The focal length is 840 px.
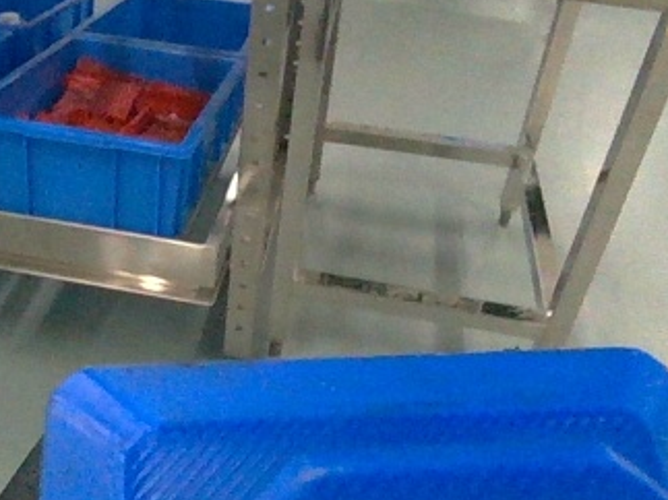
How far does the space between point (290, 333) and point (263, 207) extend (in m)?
0.396

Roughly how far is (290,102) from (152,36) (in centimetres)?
84.6

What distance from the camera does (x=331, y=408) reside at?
0.077 m

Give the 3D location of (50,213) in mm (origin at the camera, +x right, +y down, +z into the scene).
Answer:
(-429, -54, 1222)

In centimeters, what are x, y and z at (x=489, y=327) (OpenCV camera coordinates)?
(25.8, 13.2, 147.6)

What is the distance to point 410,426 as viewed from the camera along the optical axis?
0.076m

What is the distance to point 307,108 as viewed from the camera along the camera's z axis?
1.252 metres

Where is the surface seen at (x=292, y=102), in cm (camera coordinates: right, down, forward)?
(-6.7, -23.1, 130.2)

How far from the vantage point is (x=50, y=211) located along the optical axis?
1219 mm

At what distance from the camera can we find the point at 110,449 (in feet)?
0.251

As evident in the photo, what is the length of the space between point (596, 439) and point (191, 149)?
1.117 meters

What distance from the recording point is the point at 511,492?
7.0cm

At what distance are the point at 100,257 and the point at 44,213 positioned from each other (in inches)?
4.24

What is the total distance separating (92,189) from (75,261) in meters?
0.127

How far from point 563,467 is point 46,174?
1.204 metres

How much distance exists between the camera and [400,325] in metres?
1.702

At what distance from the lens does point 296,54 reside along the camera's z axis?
1.241 metres

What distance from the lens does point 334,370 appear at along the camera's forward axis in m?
0.081
